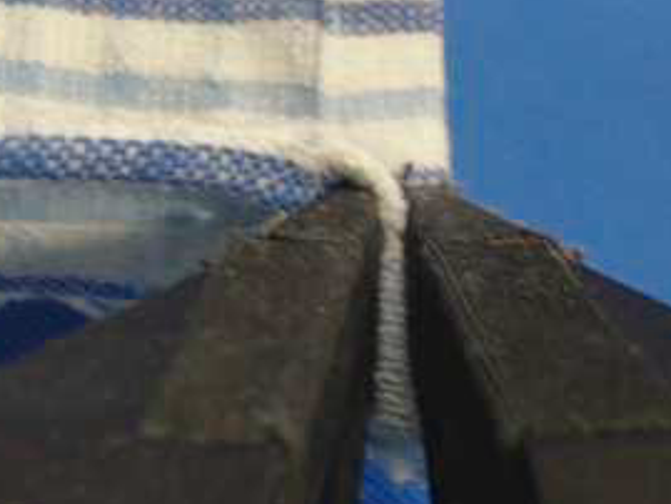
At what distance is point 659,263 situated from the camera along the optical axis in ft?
0.731

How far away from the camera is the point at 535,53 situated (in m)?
0.231

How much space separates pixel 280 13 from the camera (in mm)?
211

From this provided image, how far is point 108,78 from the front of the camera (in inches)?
8.12

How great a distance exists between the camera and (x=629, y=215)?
0.225 m

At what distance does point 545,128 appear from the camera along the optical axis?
0.745 ft

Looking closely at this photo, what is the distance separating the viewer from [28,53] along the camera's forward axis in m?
0.206

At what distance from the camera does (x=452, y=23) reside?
0.230m

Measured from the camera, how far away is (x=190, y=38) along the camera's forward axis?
0.689ft
